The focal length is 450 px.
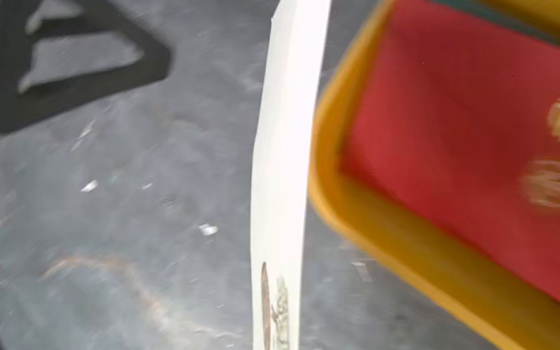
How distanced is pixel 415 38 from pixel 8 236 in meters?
0.364

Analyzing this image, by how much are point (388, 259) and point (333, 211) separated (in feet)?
0.124

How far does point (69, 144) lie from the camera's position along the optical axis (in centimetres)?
39.1

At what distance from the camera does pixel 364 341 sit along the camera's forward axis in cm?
28.7

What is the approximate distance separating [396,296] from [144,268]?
0.618ft

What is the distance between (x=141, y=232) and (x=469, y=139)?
24.6cm

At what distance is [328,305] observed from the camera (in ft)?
0.976

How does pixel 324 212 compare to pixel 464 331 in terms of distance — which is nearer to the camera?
pixel 324 212

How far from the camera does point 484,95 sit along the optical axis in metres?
0.232

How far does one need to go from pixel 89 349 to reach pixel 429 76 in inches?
12.02

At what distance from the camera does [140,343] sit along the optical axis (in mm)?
333

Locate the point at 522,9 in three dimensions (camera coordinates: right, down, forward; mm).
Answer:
(135, -86, 243)

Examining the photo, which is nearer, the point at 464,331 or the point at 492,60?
the point at 492,60

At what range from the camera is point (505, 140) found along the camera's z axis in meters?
0.232

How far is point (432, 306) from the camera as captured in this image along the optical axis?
279 millimetres

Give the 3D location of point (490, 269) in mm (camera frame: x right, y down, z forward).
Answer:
(121, 51, 254)

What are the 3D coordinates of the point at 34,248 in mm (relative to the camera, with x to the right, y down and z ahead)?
(-206, 58, 381)

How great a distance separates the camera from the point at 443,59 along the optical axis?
0.240m

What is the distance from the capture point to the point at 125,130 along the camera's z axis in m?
0.376

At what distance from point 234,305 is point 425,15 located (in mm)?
214
